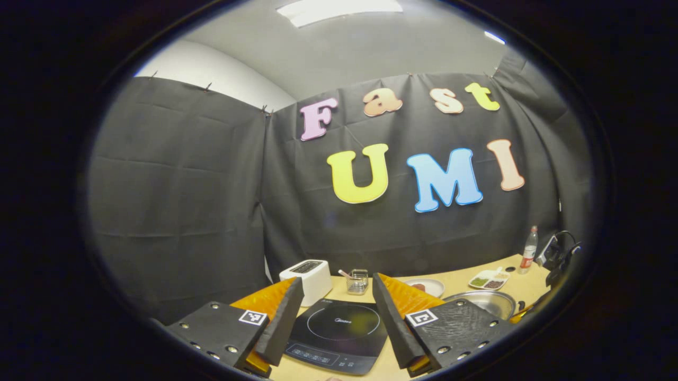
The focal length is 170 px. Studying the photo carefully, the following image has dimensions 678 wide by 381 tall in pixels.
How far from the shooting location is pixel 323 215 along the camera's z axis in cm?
94.2

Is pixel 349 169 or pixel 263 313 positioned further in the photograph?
pixel 349 169

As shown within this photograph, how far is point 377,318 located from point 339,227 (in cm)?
59.4

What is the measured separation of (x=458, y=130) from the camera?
2.401ft

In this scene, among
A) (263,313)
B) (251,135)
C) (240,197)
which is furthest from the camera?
(251,135)

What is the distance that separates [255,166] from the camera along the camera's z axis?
113.2 centimetres

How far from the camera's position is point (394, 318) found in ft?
0.238

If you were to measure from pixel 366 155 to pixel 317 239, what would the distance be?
605 millimetres

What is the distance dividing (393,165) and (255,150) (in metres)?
1.009

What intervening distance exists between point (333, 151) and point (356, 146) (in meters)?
0.143

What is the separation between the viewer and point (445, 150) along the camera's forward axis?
75.4 centimetres

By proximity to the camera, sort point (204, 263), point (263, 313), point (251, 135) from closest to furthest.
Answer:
point (263, 313) → point (204, 263) → point (251, 135)

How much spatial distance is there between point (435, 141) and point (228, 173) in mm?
1286

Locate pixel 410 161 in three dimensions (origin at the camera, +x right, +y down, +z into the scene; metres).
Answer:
(0.368, -0.188, 0.808)

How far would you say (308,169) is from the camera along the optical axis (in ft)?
3.376

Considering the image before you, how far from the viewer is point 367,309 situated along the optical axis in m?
0.418

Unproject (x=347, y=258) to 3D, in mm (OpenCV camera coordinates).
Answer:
(43, 406, 874)

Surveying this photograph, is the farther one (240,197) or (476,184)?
(240,197)

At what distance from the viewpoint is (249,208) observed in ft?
3.326

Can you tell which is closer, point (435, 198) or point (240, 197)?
point (435, 198)

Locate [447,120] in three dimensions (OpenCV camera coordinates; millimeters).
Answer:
(636, -486, 761)

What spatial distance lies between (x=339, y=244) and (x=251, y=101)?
207.3cm

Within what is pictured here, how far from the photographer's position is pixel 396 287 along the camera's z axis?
119 millimetres
